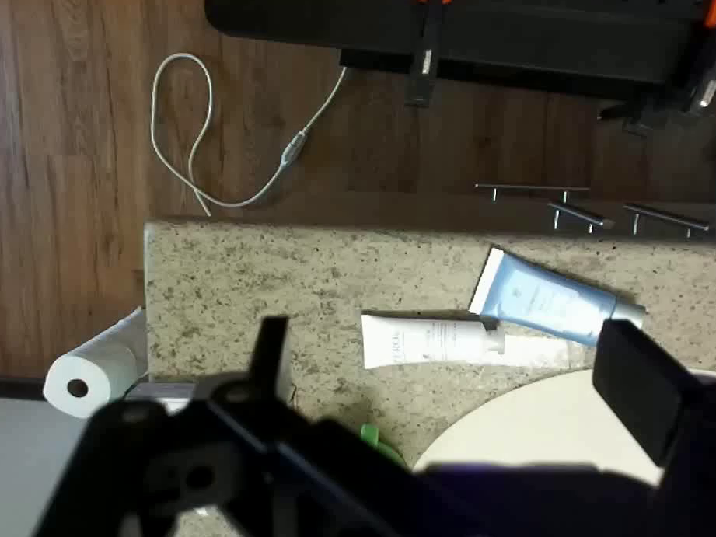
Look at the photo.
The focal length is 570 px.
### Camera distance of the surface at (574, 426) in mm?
It's 476 mm away.

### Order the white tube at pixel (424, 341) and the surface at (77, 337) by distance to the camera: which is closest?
The white tube at pixel (424, 341) sits closer.

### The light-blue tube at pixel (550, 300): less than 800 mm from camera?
yes

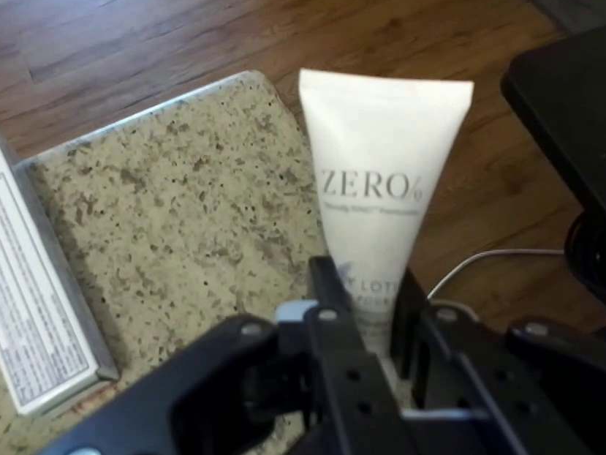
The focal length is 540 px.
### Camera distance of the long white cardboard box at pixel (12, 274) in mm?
It's 220 mm away.

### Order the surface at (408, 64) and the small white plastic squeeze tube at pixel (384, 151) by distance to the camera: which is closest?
The small white plastic squeeze tube at pixel (384, 151) sits closer.

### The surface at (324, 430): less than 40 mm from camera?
no

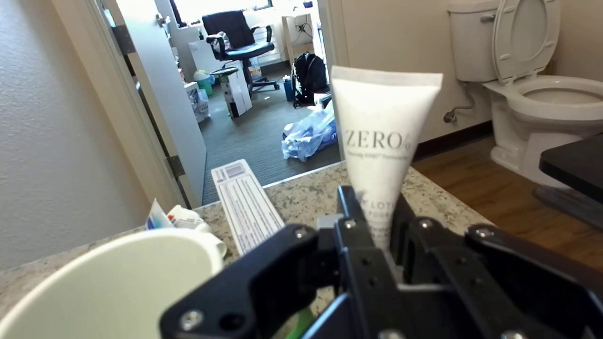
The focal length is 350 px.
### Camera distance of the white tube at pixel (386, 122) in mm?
It's 139 mm away.

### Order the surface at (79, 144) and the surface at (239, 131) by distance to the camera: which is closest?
The surface at (79, 144) sits closer.

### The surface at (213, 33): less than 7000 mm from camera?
yes

